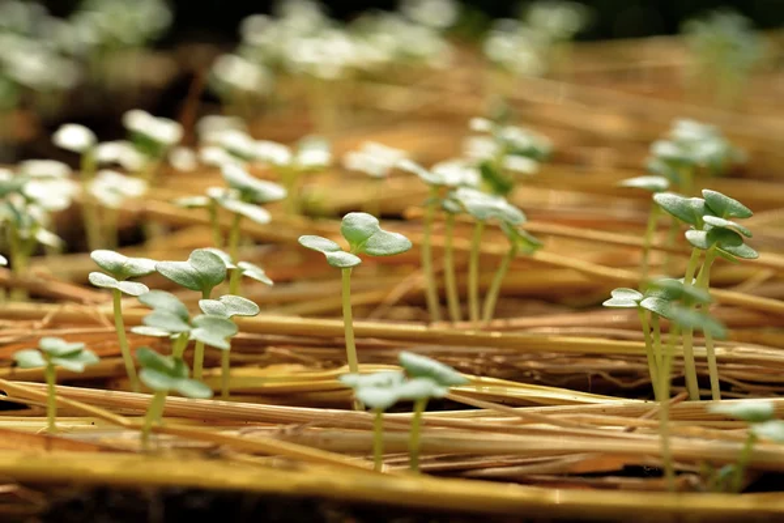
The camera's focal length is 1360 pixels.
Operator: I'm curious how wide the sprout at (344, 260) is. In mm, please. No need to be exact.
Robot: About 24 mm
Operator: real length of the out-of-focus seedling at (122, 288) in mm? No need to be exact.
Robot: About 30 mm
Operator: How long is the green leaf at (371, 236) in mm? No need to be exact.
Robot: About 16 mm
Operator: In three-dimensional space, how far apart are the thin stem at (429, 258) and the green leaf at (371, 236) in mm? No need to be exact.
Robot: About 60 mm
